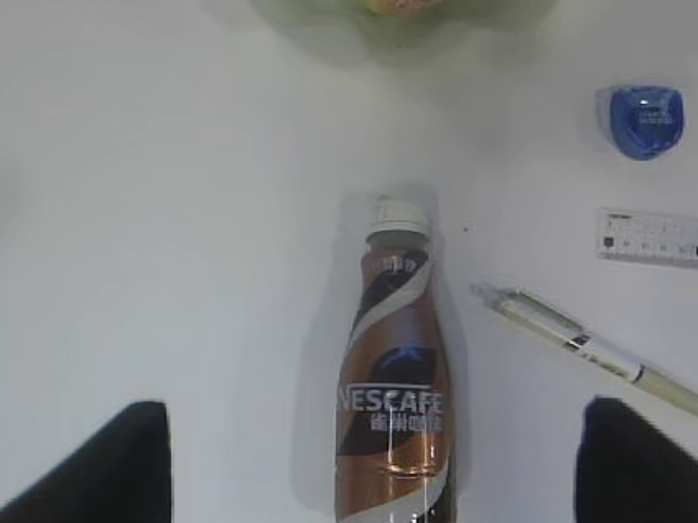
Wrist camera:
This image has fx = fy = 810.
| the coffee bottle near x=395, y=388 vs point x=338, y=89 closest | The coffee bottle near x=395, y=388 |
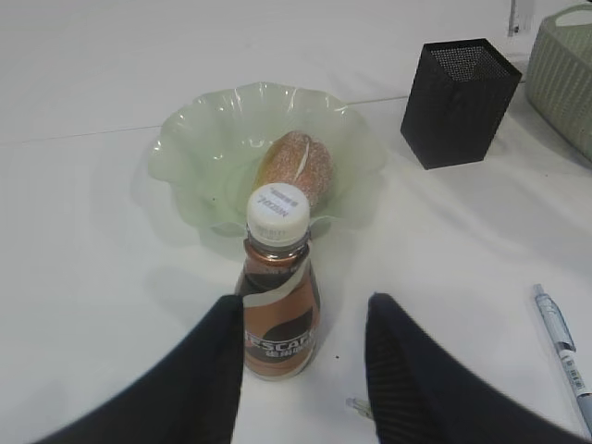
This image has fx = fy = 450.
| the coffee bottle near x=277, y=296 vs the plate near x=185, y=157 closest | The coffee bottle |
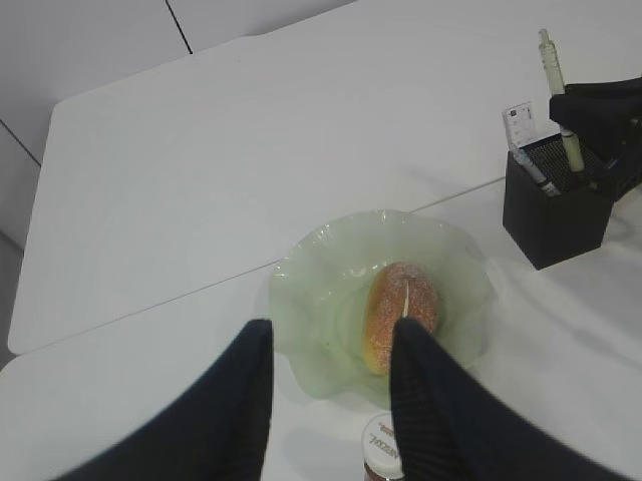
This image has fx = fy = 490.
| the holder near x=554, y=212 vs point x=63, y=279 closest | The holder near x=554, y=212 |
